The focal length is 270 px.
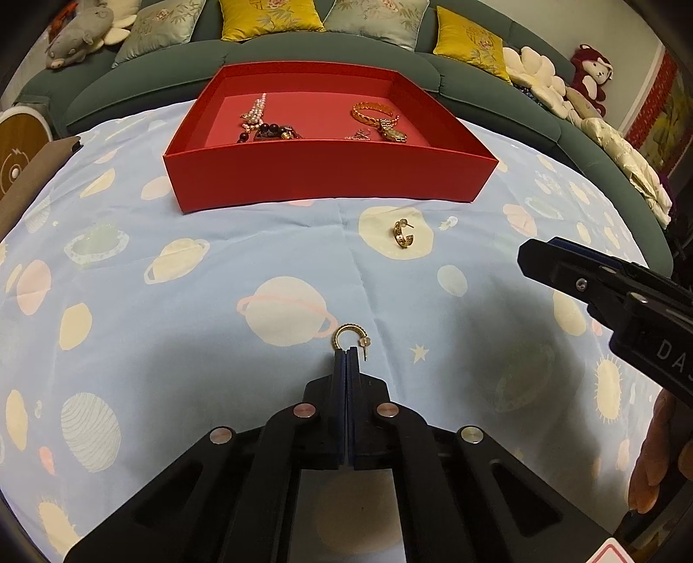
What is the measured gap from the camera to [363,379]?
0.097 m

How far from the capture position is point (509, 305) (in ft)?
0.543

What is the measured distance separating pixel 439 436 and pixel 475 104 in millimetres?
1053

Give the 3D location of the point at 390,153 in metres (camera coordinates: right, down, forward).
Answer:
(0.028, -0.089, 0.156)

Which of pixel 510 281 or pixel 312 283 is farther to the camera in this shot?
pixel 510 281

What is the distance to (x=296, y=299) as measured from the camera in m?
0.142

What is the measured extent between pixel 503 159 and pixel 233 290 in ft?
1.214

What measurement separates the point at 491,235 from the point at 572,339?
11.5 cm

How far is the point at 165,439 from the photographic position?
0.091 meters

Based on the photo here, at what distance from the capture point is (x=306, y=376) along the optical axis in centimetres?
12.2

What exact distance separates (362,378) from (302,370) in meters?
0.038

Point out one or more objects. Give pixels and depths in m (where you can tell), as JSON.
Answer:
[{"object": "gold hoop earring", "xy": [350, 337]}, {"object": "red tray", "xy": [329, 178], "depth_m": 0.166}]

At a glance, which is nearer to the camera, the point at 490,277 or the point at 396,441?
the point at 396,441

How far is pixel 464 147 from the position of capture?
207 millimetres

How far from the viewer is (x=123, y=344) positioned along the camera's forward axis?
108 mm

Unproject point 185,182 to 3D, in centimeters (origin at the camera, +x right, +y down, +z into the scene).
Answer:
(-10.1, -6.8, 13.6)

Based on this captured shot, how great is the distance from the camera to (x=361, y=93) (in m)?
0.307

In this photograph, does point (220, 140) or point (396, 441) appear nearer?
point (396, 441)
